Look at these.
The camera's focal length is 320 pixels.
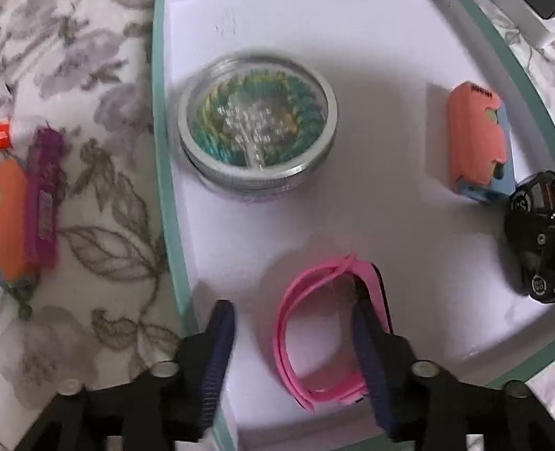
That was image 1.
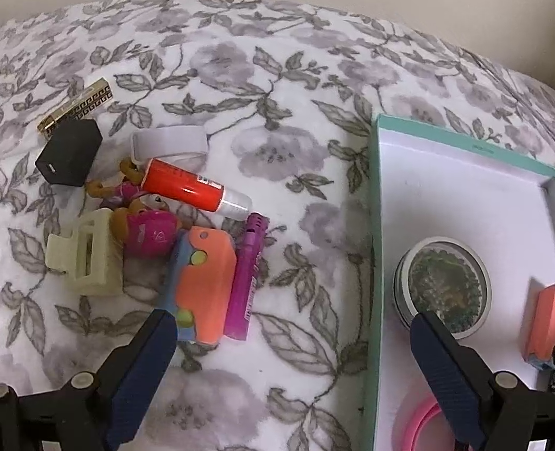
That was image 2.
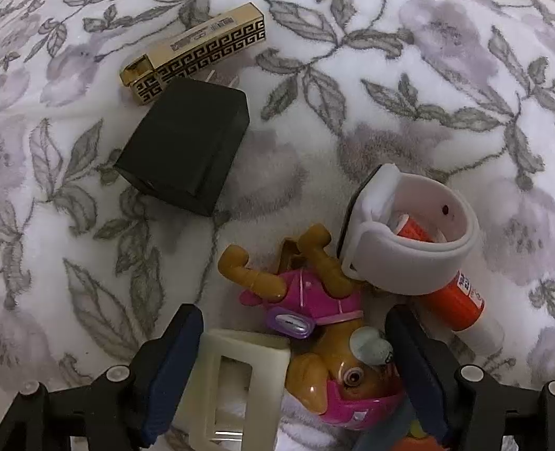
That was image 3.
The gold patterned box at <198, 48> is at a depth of 5.7 inches.
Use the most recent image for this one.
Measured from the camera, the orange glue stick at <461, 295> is 4.3 inches away.
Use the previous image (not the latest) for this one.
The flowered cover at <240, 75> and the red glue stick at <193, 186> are 6.2 inches apart.
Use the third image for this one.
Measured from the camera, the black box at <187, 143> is 4.8 inches away.
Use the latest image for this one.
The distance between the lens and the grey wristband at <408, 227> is 4.2 inches.
